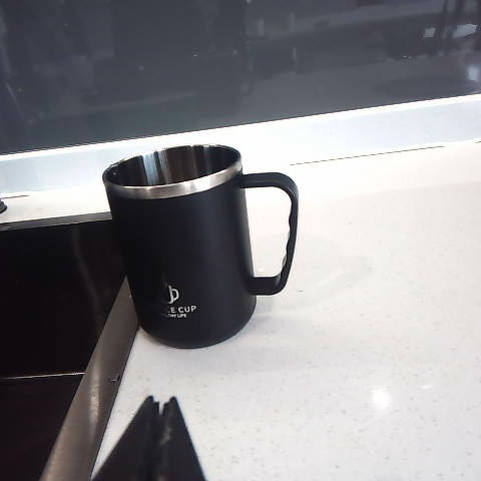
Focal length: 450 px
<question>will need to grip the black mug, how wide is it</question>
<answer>108 millimetres</answer>
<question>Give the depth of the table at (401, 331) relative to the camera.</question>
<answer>275 millimetres</answer>
